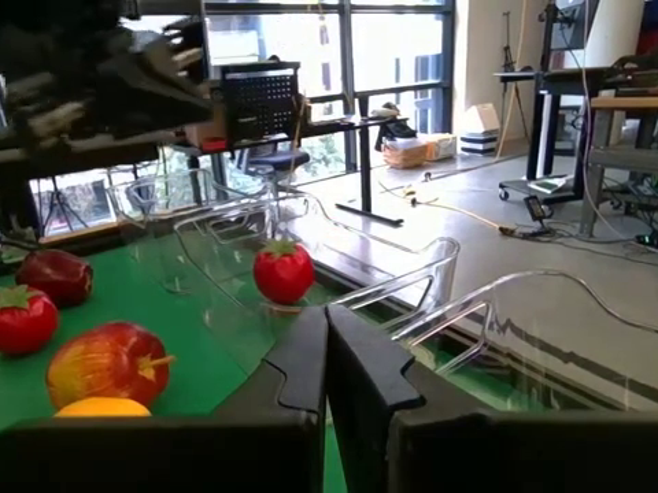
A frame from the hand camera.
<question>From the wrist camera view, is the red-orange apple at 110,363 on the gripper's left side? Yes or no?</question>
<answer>Yes.</answer>
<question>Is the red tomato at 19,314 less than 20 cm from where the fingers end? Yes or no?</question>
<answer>No.</answer>
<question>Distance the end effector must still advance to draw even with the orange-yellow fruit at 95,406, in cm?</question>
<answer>Approx. 12.9 cm.</answer>
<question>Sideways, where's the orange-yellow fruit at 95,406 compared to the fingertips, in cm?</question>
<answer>Left by 13.1 cm.</answer>
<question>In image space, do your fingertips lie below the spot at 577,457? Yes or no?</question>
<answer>No.</answer>
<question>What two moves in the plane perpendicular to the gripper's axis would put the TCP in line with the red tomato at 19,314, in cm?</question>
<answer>Left by 27.1 cm; down by 15.4 cm.</answer>
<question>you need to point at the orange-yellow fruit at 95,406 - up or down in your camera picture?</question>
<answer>Down.</answer>
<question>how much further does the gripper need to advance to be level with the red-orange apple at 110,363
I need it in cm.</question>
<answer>Approx. 16.8 cm.</answer>
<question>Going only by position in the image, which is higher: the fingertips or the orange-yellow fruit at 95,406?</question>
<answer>The fingertips.</answer>
